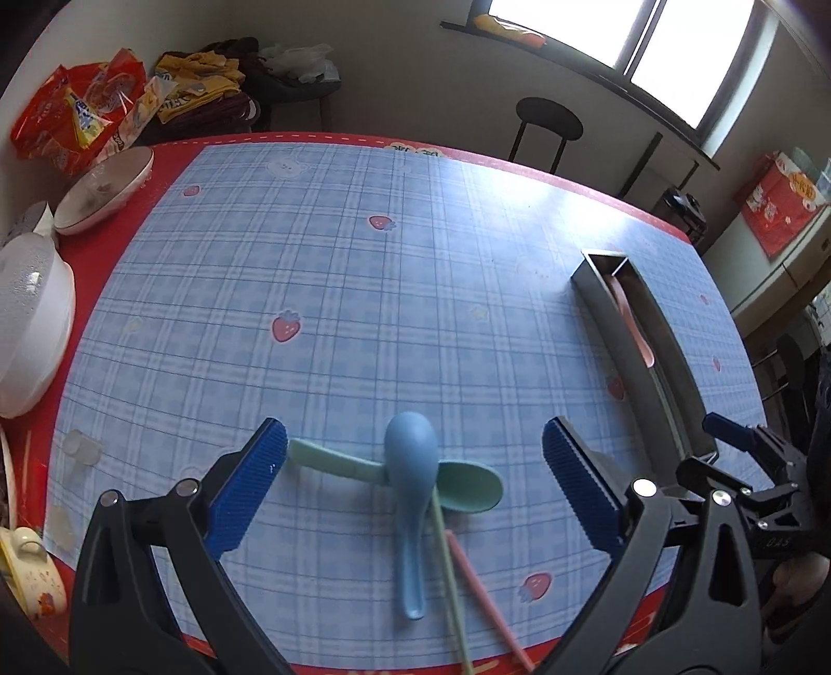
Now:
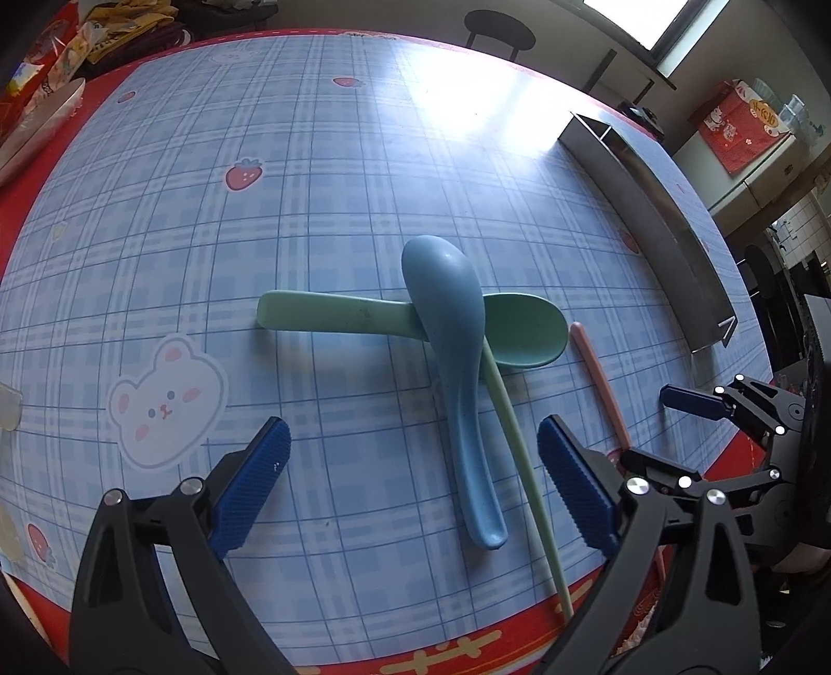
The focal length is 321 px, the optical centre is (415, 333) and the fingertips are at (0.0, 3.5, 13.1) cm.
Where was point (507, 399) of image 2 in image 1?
[443, 532]
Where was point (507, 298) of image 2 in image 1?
[458, 465]
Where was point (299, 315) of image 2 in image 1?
[313, 460]
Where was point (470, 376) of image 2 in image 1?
[417, 516]
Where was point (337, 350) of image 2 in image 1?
[337, 481]
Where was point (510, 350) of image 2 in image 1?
[454, 499]
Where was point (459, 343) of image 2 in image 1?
[412, 495]
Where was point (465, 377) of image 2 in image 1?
[413, 516]
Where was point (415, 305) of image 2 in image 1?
[386, 467]
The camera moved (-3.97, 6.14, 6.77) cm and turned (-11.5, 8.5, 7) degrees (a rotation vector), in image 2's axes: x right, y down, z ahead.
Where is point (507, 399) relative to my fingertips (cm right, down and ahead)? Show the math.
Match in image 1: (443, 532)
Lens distortion: significant, but it mostly cancels in the depth
Without the rotation = (443, 532) rotated by (11.5, -8.5, -7) degrees = (413, 449)
Shift in x = 413 − 507 = -94 px
Pixels from centre = 413 − 415 = -2 px
Depth = (focal length × move right − pixels from centre × move ahead) ÷ shift = (321 × (-3.97) − (-2) × 6.77) ÷ (-94) = (-1274.37 − (-13.54)) ÷ (-94) = -1260.83 ÷ (-94) = 13.4 cm
Right of the camera ≈ 4.0 cm
Down from the camera ≈ 2.9 cm
From the fingertips = (right, down, depth) − fingertips = (4.0, 2.9, 13.4) − (0.0, 3.5, 13.1) = (4.0, -0.6, 0.3) cm
Between the fingers? maybe
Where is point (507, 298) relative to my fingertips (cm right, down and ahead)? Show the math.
Match in image 1: (458, 465)
Lens distortion: too large to triangulate
Depth ≈ 15.3 cm
Right of the camera = (x − centre x) × depth ÷ focal length = (507 − 415) × 15.3 ÷ 321 = 4.4 cm
Down from the camera = (y − centre y) × depth ÷ focal length = (298 − 333) × 15.3 ÷ 321 = -1.7 cm
From the fingertips = (right, down, depth) − fingertips = (4.4, -1.7, 15.3) − (0.0, 3.5, 13.1) = (4.4, -5.2, 2.2) cm
Between the fingers? no
